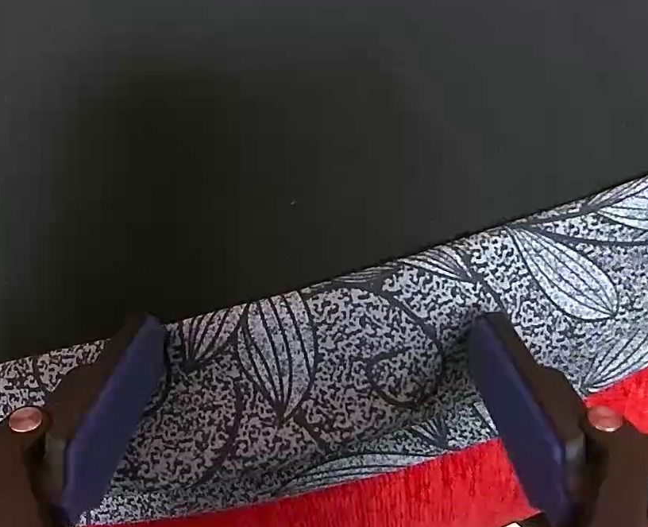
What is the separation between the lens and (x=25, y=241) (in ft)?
0.378

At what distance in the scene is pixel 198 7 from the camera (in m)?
0.129

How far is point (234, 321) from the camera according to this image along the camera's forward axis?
4.71 inches

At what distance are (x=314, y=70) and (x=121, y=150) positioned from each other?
59 mm

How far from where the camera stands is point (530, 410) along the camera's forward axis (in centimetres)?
8.3

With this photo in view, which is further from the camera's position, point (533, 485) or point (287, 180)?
point (287, 180)

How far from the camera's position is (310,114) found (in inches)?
5.09

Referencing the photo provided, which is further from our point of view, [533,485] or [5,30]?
[5,30]

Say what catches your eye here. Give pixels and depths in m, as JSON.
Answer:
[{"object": "folded pants", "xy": [250, 96], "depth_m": 0.128}]

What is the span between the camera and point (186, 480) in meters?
0.118

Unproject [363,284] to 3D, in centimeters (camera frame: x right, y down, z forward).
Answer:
(1.0, 0.5, 12.4)

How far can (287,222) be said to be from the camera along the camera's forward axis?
0.409ft

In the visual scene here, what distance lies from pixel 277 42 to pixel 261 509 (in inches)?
5.53

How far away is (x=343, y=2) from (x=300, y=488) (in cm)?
14.4

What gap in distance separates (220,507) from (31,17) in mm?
158

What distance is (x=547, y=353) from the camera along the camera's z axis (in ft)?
0.429

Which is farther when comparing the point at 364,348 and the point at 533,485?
the point at 364,348

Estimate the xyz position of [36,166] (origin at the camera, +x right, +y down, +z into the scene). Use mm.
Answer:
(-80, -25, 118)
